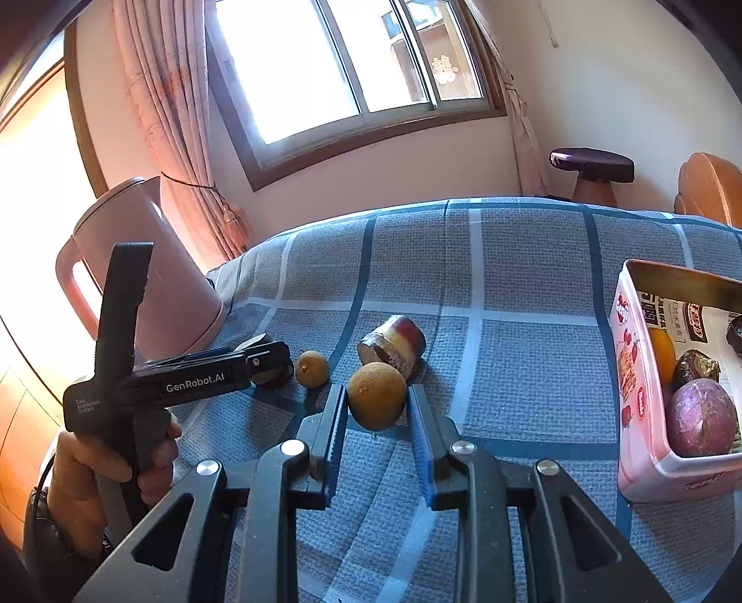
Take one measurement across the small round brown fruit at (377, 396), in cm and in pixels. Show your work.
Real span ~ 3.0 cm
Opposite edges: (377, 362), (377, 431)
Apparent span = 431 - 362 = 69 px
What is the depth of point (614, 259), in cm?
16.7
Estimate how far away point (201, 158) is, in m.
0.682
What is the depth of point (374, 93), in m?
1.115
